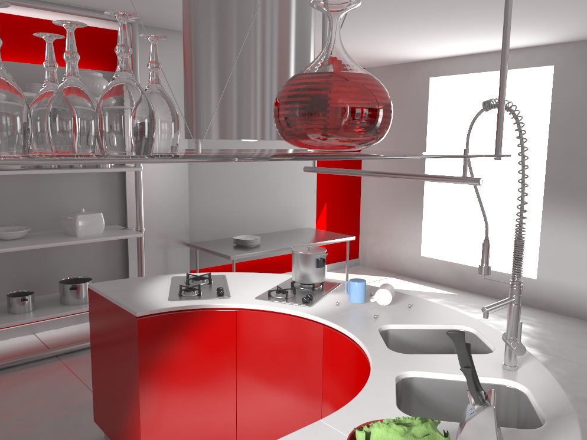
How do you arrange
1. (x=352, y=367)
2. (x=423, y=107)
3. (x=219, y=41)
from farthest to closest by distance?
1. (x=423, y=107)
2. (x=219, y=41)
3. (x=352, y=367)

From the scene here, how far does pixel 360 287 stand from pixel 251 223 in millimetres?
3144

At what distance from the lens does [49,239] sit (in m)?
3.79

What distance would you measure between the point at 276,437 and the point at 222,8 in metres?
2.00

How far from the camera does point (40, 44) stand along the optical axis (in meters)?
4.24

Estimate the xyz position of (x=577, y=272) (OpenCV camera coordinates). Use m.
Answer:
(2.71, 0.50, 4.99)

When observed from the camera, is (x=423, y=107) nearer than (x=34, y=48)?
No

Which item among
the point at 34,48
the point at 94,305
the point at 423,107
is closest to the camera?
the point at 94,305

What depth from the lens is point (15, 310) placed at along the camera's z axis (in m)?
3.70

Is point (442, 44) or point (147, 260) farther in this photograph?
point (442, 44)

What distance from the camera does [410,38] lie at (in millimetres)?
4820

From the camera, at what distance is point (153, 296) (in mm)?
2584

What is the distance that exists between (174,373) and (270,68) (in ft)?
4.85

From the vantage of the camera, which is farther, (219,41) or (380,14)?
(380,14)

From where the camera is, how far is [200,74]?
7.75 ft

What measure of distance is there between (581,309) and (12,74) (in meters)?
5.32

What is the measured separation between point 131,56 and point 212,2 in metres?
2.08

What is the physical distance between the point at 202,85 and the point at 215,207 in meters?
2.87

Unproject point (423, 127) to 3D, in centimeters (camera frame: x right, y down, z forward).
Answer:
(153, -108, 615)

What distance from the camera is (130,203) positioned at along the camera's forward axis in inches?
178

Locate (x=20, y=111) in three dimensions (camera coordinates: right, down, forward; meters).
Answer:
(-0.26, -0.10, 0.50)

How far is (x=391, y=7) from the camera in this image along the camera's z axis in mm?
3734

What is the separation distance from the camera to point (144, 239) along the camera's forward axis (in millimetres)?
4642
